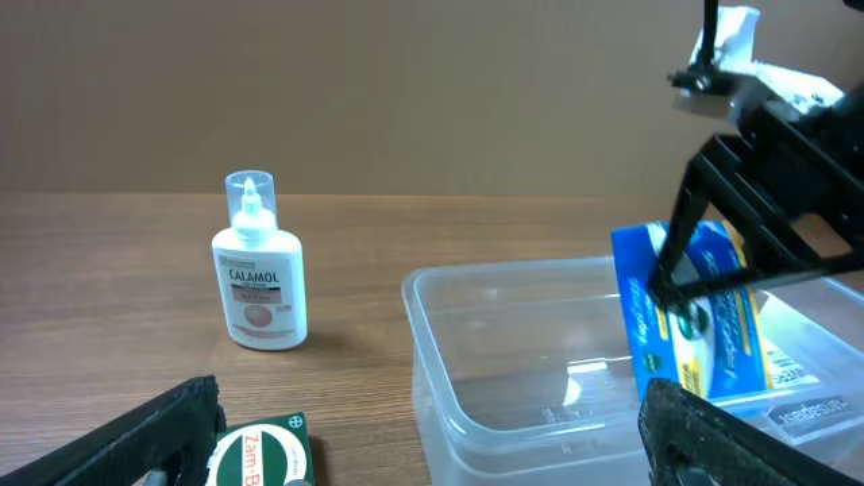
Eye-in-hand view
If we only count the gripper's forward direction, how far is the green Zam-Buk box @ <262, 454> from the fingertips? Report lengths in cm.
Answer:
9.2 centimeters
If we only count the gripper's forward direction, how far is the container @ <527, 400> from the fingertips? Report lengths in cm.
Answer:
16.8 centimeters
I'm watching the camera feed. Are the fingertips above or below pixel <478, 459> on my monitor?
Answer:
above
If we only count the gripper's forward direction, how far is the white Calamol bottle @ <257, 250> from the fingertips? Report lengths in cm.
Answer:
19.1 centimeters
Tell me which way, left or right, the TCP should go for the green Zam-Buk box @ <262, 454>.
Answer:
left
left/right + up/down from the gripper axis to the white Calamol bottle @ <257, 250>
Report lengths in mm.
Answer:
left by 118 millimeters, down by 61 millimeters
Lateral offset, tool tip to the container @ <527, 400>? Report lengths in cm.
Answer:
right by 7.0 centimeters
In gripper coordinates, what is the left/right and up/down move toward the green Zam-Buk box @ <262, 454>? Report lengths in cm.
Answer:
left by 9.2 centimeters, down by 13.5 centimeters
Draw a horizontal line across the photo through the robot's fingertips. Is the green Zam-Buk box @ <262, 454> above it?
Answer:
no
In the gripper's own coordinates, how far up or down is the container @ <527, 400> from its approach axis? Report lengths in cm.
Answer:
down by 17.3 centimeters
